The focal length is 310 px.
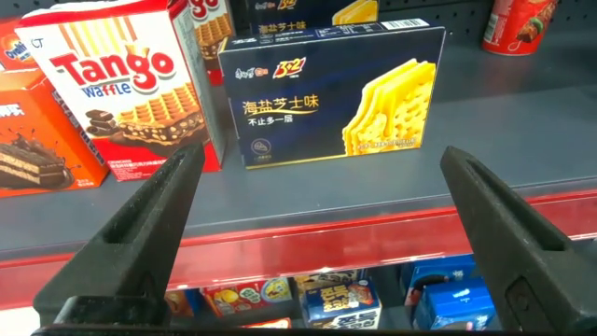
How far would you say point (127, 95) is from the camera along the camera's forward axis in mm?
199

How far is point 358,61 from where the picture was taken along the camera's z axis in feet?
0.678

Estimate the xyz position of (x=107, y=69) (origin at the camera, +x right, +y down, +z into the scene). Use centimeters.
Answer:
(-12.0, -6.5, 18.9)

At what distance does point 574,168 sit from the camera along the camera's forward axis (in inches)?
8.87

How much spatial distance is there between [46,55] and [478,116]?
0.340m

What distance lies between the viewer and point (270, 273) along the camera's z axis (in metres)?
0.223

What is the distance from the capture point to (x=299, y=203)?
21.8 cm

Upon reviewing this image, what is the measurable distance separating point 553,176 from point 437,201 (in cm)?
9.0

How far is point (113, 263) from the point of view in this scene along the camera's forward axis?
7.3cm

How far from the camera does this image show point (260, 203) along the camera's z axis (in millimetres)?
222

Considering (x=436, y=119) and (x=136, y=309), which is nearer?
(x=136, y=309)

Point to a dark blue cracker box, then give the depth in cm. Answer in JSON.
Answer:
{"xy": [331, 88], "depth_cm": 21.7}

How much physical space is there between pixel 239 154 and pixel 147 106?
86 mm

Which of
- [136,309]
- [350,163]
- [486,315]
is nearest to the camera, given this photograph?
[136,309]

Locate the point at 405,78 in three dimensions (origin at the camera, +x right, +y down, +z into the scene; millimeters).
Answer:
(75, -67, 215)

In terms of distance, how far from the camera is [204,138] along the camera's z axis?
8.75 inches

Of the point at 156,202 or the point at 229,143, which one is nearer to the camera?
the point at 156,202

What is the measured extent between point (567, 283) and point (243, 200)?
18.7 cm

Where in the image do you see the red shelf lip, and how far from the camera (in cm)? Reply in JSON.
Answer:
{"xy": [373, 233], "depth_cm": 21.4}
